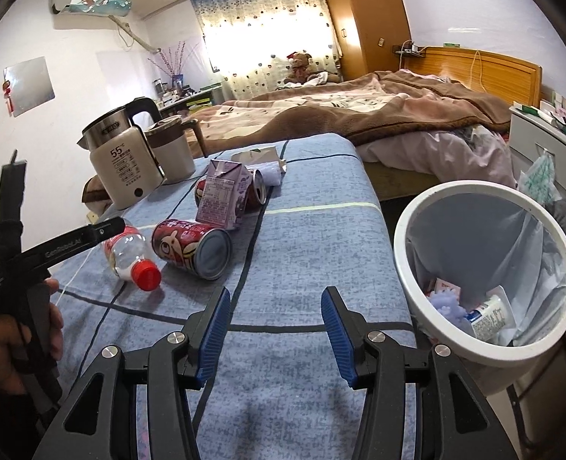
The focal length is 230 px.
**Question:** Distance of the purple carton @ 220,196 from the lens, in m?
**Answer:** 0.232m

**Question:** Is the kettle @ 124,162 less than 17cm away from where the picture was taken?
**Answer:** no

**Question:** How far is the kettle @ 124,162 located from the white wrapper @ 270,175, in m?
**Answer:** 0.338m

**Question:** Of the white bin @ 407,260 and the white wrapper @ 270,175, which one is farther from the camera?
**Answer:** the white wrapper

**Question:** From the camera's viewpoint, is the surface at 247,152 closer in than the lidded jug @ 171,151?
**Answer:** yes

